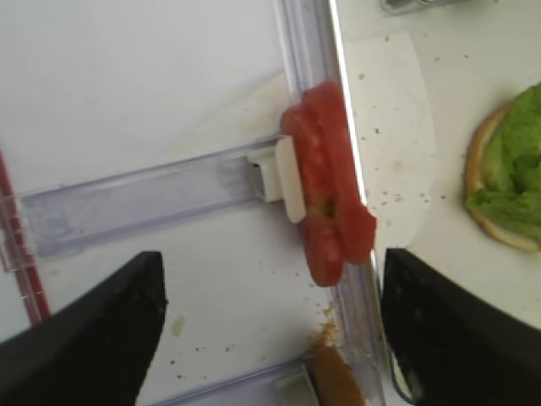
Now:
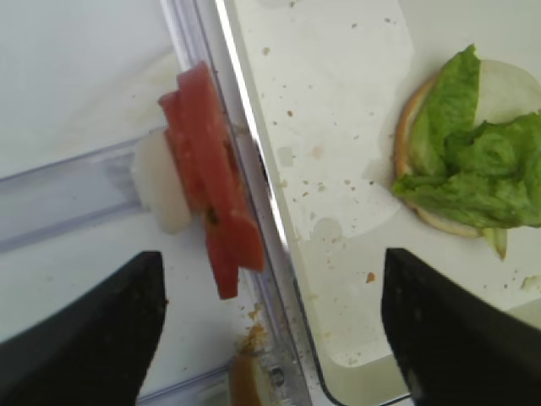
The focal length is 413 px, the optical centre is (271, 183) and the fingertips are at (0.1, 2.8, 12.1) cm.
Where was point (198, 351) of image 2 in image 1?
[276, 342]
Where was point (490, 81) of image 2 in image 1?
out of view
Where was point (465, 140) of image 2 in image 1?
[531, 163]
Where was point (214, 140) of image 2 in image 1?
[346, 143]
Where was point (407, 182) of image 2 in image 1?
[482, 196]
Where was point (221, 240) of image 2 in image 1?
[334, 231]
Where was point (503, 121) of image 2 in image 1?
out of view
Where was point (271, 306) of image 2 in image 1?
[345, 305]
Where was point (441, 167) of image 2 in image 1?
[510, 184]
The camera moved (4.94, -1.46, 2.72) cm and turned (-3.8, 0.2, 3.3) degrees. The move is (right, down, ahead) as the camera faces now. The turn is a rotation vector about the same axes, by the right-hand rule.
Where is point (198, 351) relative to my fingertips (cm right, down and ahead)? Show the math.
Same point in image 1: (276, 342)
Lens distortion: small
Without the rotation = (276, 342) rotated by (3.8, -0.2, -3.3) degrees = (283, 311)
Disparity in x = 283 - 198 = 85 px
Pixels from centre = 283 - 271 = 12 px
Depth = (focal length * move right - pixels from centre * move ahead) / disparity = (413 * 4.94 - 12 * 2.72) / 85 = (2040.22 - 32.64) / 85 = 2007.58 / 85 = 23.6 cm
Right of the camera = (x - centre x) * depth / focal length = (198 - 271) * 23.6 / 413 = -4.2 cm
Down from the camera = (y - centre y) * depth / focal length = (351 - 183) * 23.6 / 413 = 9.6 cm
Offset = (right, down, depth) - fingertips = (-4.2, 9.6, 23.6) - (0.1, 2.8, 12.1) = (-4.3, 6.8, 11.5) cm
Is that point where the fingertips would close? no
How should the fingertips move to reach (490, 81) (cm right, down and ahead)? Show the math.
Same point in image 1: out of view, so can't triangulate
Depth ~ 21.6 cm
Right of the camera ~ 11.3 cm
Down from the camera ~ -5.2 cm
Offset = (right, down, depth) - fingertips = (11.3, -5.2, 21.6) - (0.1, 2.8, 12.1) = (11.2, -8.0, 9.5) cm
Is that point where the fingertips would close? no
